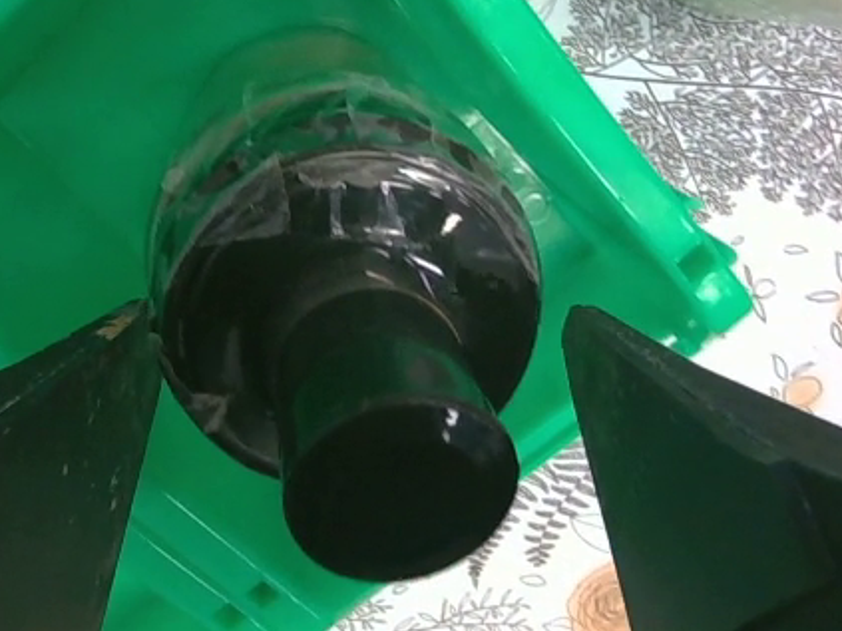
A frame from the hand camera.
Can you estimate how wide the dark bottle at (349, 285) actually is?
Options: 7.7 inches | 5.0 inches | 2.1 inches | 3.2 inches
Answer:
2.1 inches
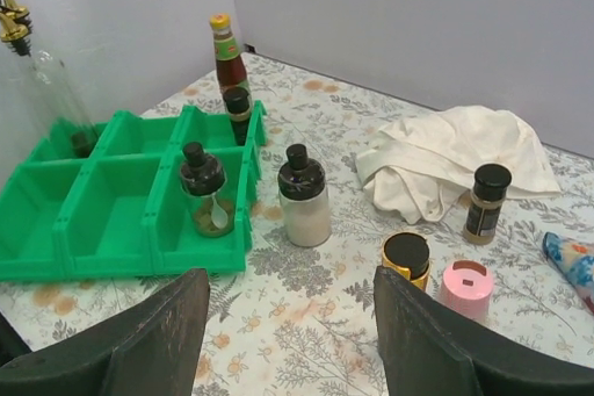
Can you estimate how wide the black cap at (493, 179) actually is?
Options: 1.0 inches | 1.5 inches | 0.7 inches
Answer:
1.5 inches
